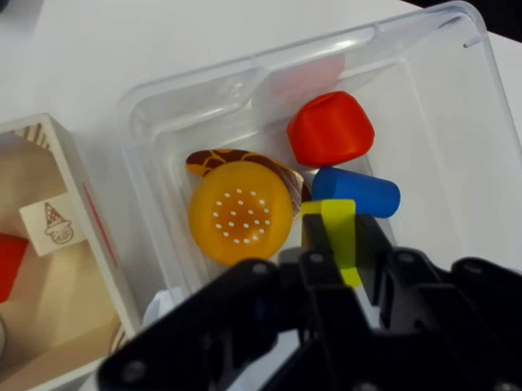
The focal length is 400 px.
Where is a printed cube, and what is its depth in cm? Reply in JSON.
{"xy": [54, 224], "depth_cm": 22.9}
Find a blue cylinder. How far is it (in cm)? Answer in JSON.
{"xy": [358, 190], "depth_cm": 28.2}
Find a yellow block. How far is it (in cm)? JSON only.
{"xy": [340, 226], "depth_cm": 16.5}
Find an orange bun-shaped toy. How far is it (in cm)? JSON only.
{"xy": [241, 212], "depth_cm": 25.8}
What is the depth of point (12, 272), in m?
0.245
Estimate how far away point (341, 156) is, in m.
0.269
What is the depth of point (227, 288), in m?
0.110
